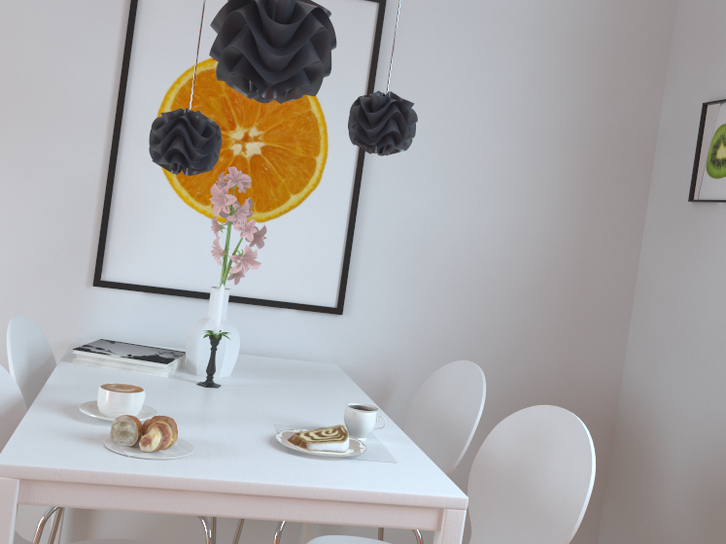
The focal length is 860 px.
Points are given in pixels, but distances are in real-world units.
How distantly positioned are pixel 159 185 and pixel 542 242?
1312 millimetres

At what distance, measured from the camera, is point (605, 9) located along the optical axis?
117 inches

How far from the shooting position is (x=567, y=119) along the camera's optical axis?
298 cm

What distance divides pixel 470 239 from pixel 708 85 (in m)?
0.91

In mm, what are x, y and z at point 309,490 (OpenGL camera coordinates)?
(-95, -386, -1543)

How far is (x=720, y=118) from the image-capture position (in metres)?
2.71

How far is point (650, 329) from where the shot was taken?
2971 mm

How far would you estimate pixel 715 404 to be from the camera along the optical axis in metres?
2.60

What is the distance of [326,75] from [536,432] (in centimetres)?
102

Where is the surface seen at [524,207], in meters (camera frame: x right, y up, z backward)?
(0.56, 0.22, -2.97)

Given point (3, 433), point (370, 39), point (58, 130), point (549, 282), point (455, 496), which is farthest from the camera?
point (549, 282)

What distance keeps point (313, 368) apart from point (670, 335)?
1175 millimetres

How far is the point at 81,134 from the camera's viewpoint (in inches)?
103

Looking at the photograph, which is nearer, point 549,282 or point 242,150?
point 242,150

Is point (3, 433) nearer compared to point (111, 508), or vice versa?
point (111, 508)

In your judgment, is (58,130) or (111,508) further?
(58,130)

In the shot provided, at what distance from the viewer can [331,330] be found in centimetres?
286

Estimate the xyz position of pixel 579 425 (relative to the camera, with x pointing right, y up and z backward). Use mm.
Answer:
(500, -352, -2016)

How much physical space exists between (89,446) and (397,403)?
1490 mm

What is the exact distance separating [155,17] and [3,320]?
41.1 inches

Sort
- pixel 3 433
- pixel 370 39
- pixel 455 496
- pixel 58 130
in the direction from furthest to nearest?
pixel 370 39, pixel 58 130, pixel 3 433, pixel 455 496

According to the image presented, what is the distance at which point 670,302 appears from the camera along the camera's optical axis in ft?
9.45

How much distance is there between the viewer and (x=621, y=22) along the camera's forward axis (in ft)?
9.82
